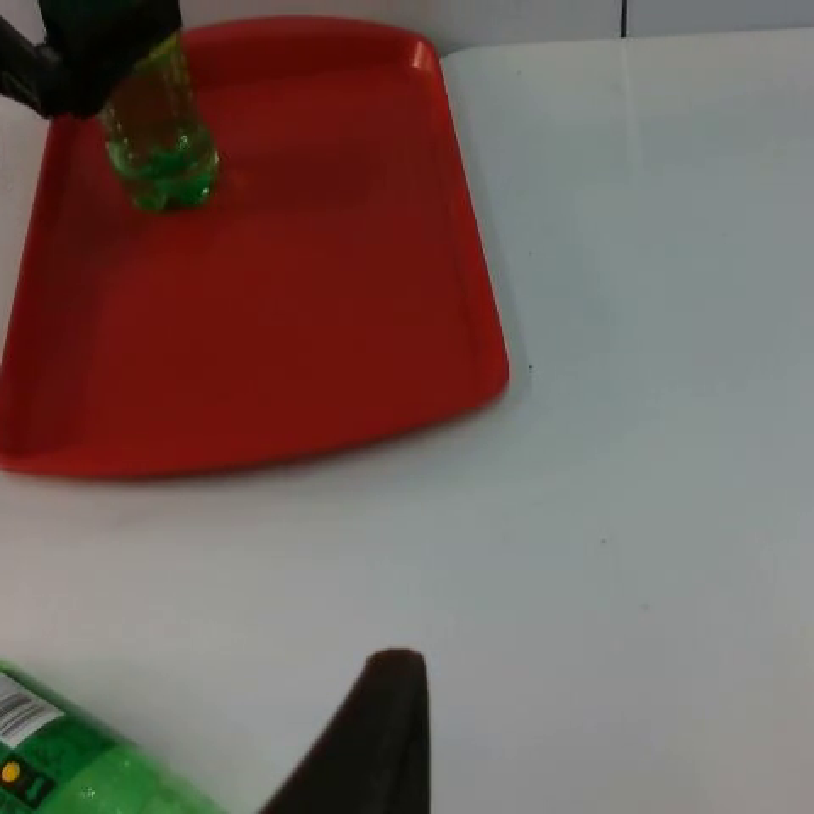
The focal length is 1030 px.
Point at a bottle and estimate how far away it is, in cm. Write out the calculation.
Pixel: (163, 156)
Endpoints: (106, 145), (199, 116)
Size in the image = sqrt((199 - 106)**2 + (145 - 116)**2) = 97 px
Actual size ~ 5.5 cm
Distance = focal length * actual size / size in the image = 1030 * 5.5 / 97 = 58.4 cm
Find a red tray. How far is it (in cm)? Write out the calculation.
Pixel: (307, 314)
Endpoints: (19, 281), (470, 206)
Size in the image = sqrt((470 - 19)**2 + (281 - 206)**2) = 457 px
Actual size ~ 25.5 cm
Distance = focal length * actual size / size in the image = 1030 * 25.5 / 457 = 57.5 cm
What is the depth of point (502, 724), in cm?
40.6
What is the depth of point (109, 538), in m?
0.477
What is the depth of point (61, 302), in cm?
57.9
